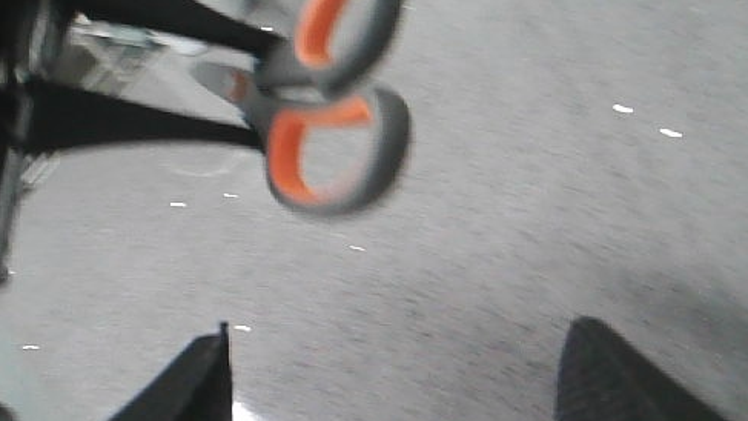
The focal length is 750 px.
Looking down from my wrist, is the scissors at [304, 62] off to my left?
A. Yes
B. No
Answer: A.
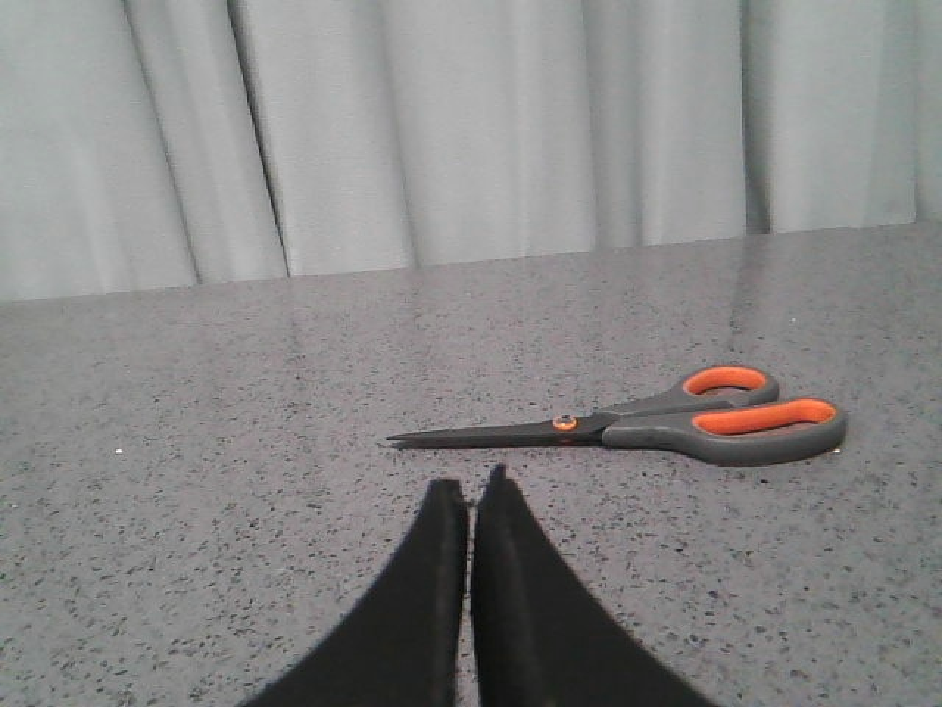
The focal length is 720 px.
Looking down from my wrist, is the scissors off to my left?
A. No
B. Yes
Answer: A.
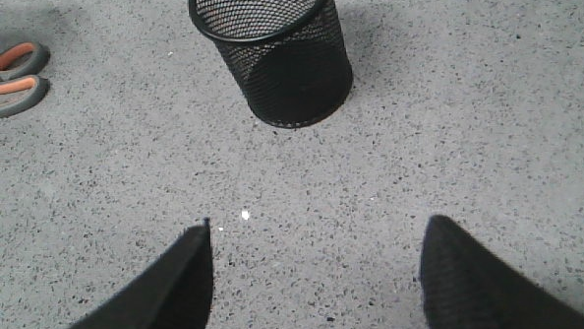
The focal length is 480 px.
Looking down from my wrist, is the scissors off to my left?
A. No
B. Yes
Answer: B.
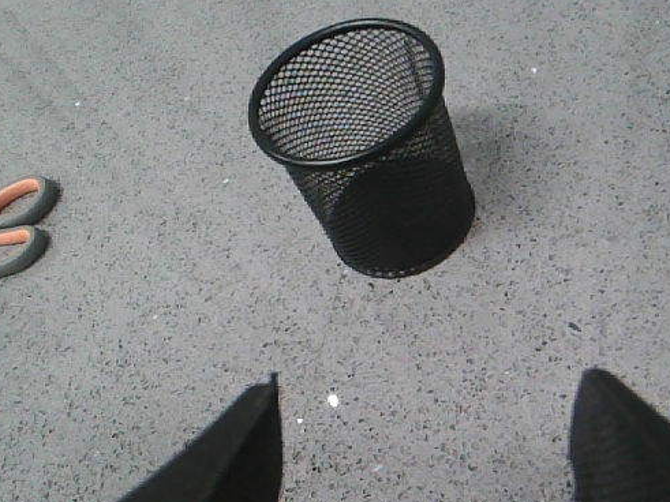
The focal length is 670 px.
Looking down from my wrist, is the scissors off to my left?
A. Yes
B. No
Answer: A.
